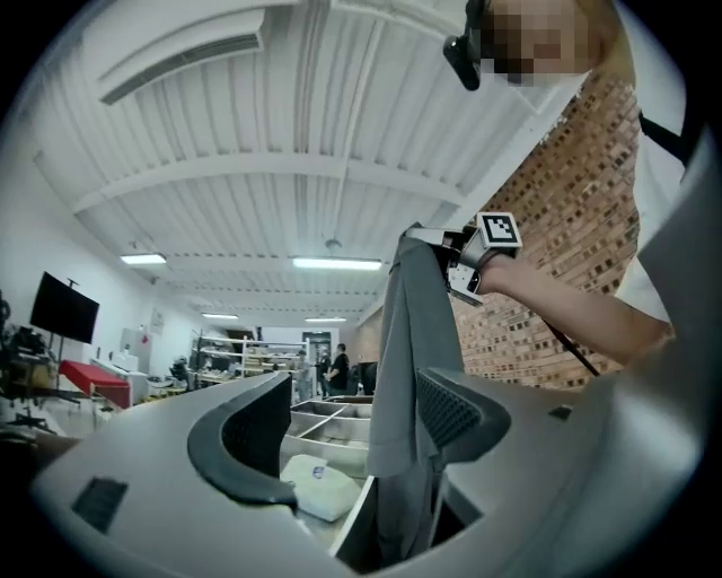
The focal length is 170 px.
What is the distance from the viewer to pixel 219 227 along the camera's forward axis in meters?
1.90

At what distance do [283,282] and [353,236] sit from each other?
2040mm

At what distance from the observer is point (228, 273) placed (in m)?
2.99

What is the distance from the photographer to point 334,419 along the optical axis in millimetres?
480

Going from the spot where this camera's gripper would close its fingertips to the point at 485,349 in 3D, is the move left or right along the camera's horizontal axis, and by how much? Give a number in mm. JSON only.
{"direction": "right", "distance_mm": 1173}

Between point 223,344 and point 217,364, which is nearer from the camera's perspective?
point 217,364

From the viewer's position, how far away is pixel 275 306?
4512 mm

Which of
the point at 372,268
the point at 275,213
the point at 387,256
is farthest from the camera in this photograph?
the point at 387,256

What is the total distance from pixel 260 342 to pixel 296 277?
255.1 centimetres

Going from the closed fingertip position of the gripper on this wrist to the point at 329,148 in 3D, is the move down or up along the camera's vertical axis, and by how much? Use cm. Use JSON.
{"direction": "up", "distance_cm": 129.0}

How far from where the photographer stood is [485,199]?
1.29 metres

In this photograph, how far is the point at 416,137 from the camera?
1.16 m

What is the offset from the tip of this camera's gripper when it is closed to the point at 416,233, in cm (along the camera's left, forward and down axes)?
(-9.5, 16.8, -14.8)

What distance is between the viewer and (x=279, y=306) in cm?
452.5

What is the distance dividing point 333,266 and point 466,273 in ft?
6.90

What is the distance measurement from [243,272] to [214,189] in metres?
1.94

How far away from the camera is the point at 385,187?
1.67m

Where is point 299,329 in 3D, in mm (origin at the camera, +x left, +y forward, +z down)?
(1733, 4883, 1248)

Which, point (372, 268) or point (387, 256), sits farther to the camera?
point (387, 256)

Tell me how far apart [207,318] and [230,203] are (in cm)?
464.0

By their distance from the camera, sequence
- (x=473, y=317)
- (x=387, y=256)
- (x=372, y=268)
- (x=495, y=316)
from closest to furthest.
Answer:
(x=495, y=316) < (x=473, y=317) < (x=372, y=268) < (x=387, y=256)

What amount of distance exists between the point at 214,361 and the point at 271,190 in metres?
4.93

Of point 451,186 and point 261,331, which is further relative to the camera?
point 261,331

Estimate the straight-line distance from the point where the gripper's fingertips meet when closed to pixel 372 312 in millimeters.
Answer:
4370

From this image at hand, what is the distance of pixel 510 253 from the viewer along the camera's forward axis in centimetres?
20.2

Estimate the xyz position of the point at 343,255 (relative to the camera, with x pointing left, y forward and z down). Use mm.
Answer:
(229, 2803, -536)

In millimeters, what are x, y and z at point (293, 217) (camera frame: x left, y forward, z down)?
(789, 1960, -879)
